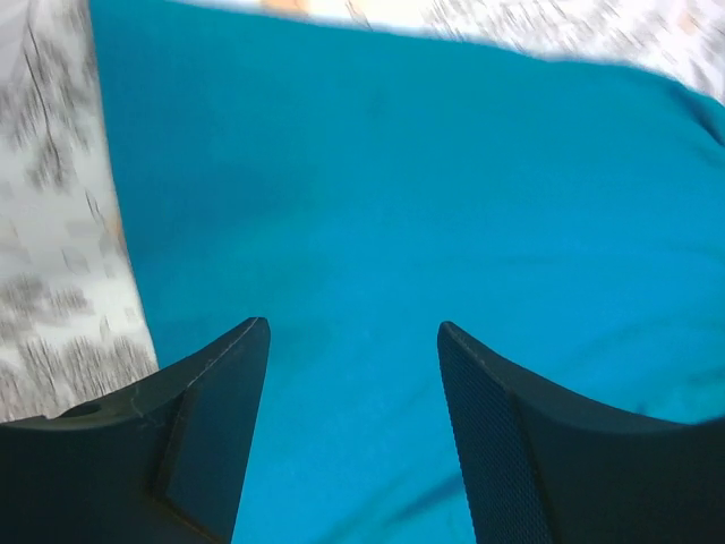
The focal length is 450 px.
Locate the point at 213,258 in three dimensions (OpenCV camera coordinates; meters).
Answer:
(-0.059, -0.007, 0.187)

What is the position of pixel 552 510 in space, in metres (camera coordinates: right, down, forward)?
(0.029, 0.034, 0.064)

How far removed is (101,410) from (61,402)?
14.7 cm

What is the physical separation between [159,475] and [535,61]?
226mm

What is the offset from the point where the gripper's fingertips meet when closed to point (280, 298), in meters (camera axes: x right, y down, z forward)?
(-0.033, -0.008, 0.057)

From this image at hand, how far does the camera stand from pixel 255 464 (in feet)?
0.806

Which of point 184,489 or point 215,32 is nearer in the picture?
point 184,489

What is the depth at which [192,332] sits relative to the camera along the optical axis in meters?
0.197

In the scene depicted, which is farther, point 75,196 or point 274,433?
point 274,433

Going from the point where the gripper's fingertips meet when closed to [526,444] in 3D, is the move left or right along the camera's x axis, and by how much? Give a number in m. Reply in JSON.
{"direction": "right", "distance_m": 0.029}

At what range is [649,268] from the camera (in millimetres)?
309

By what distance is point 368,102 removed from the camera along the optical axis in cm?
18.7

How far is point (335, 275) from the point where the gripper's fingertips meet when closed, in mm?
66

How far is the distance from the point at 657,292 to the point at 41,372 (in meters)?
0.383

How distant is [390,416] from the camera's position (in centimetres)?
27.2

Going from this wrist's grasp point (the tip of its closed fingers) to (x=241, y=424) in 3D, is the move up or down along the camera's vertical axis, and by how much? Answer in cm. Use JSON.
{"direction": "down", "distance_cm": 2.2}

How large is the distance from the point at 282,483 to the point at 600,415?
0.228 m

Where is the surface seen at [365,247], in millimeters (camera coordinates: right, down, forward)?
(6, -14, 213)

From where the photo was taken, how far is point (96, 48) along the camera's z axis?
145 millimetres

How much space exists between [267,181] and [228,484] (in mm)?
118

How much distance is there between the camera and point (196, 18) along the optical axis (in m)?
0.152

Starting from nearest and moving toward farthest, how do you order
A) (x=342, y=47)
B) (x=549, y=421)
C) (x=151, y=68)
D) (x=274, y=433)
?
(x=549, y=421) → (x=151, y=68) → (x=342, y=47) → (x=274, y=433)

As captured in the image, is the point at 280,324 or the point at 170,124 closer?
the point at 170,124

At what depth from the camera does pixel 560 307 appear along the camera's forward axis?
0.288m

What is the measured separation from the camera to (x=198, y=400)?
86mm

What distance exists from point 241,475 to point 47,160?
0.410 feet

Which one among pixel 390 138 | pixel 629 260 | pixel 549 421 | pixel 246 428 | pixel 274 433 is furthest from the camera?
pixel 629 260
